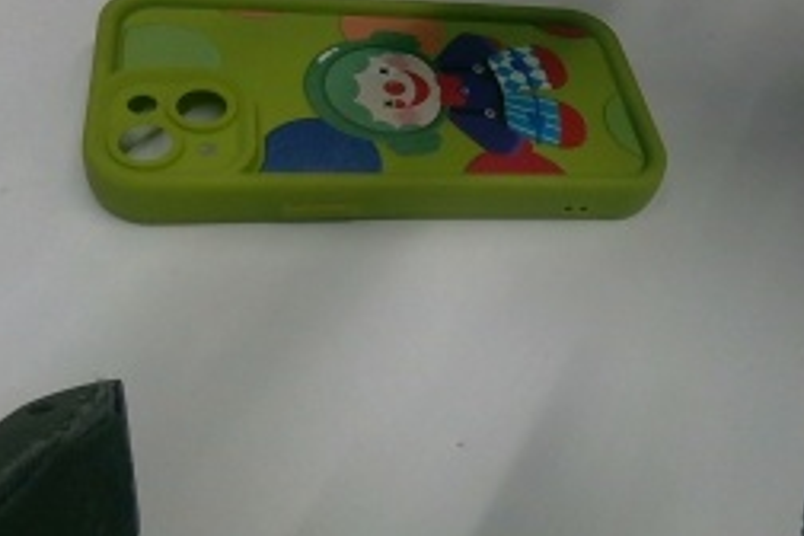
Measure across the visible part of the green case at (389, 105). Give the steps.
True size ≈ 15.0 cm
Edge pixels: (87, 105), (646, 105)
Apparent size = 646 − 87 = 559 px
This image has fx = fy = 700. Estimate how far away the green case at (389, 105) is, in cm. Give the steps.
Depth = focal length × true size / apparent size = 700 × 15.0 / 559 = 18.8 cm
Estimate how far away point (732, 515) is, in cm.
15.4
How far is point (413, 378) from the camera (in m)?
0.158
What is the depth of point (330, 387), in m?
0.154
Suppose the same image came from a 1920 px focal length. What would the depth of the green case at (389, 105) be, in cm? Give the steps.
Depth = focal length × true size / apparent size = 1920 × 15.0 / 559 = 51.5 cm
